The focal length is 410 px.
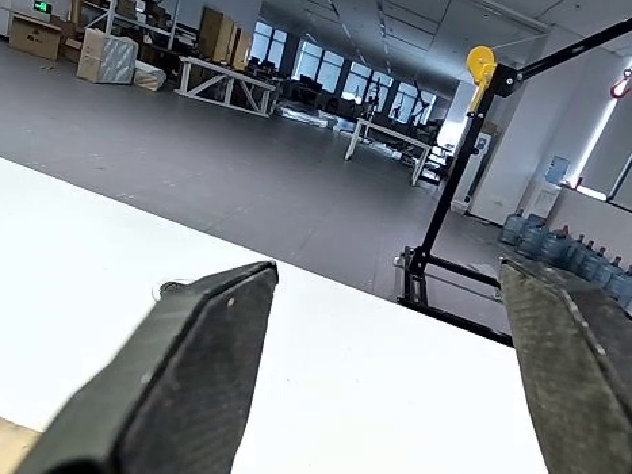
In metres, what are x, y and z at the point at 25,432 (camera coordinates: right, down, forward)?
(-0.127, 0.086, 0.196)

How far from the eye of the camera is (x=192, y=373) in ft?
0.216

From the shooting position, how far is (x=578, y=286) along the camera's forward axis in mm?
68

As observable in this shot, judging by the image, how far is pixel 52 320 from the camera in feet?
0.971

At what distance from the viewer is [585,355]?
5.7 cm

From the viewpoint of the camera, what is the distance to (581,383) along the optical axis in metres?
0.058

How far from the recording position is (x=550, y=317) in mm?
68

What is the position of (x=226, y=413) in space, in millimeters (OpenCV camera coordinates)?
(-16, 32, 77)

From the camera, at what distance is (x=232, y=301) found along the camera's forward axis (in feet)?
0.261

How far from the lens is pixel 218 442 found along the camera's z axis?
0.244 ft

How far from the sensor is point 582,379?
2.28 inches
